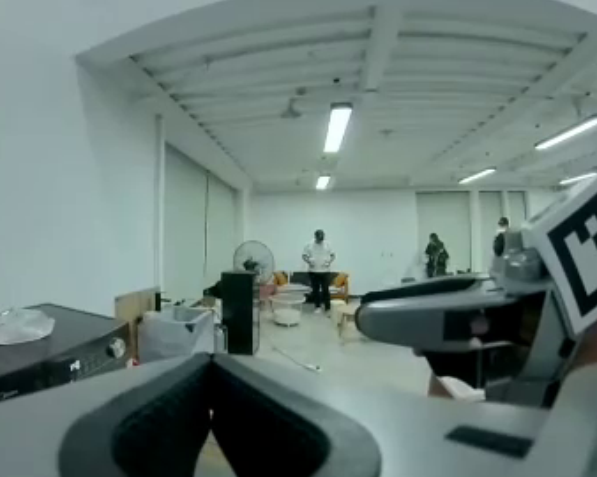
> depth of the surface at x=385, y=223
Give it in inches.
237.2
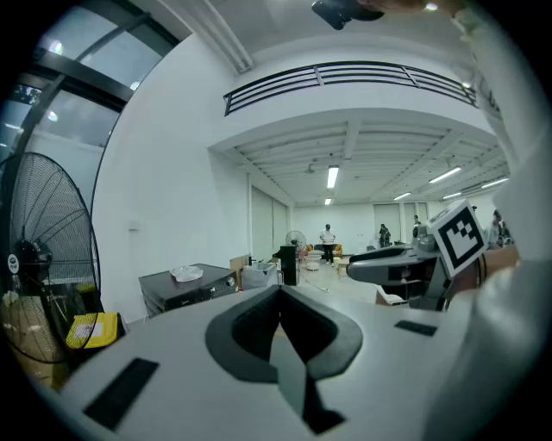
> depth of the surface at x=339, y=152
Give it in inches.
83.5
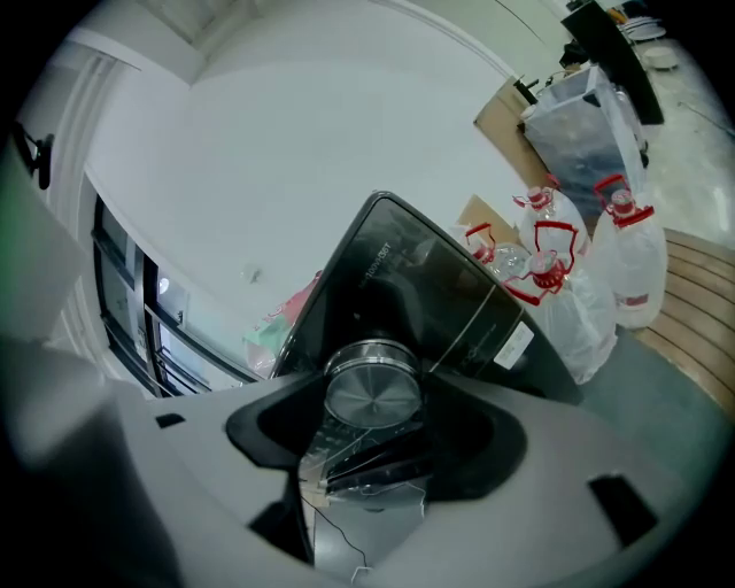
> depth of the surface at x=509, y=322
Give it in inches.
4.1
